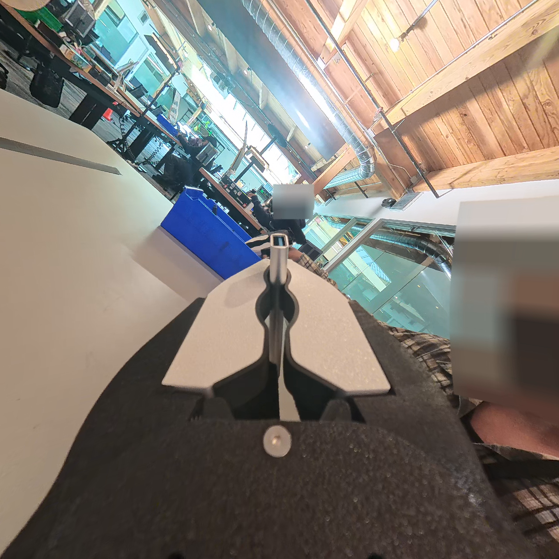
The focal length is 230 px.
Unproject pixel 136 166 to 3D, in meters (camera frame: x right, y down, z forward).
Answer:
(-2.068, -1.636, 3.383)

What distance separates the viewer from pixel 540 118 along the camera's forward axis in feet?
7.309

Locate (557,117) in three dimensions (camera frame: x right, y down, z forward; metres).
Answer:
(2.520, -1.463, 2.122)

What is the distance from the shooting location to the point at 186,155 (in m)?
4.233

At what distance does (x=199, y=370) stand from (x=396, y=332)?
0.544 metres

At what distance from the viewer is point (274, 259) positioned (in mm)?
105

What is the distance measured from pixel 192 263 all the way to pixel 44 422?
0.378 m

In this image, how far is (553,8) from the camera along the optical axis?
4.734ft

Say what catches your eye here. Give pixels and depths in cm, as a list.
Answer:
- white table (75, 242): 27.3 cm
- slim silver USB hub (277, 260): 10.5 cm
- plaid sleeve (423, 347): 44.9 cm

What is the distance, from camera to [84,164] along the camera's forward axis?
1.497ft

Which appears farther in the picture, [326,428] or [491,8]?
[491,8]

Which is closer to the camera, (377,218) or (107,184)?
(107,184)

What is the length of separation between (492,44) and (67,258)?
3.072m

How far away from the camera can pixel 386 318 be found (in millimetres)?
3681

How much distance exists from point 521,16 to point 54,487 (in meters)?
3.184

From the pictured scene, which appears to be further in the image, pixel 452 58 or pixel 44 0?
pixel 452 58

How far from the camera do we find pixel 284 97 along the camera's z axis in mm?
3819

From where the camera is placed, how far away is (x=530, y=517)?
0.765ft
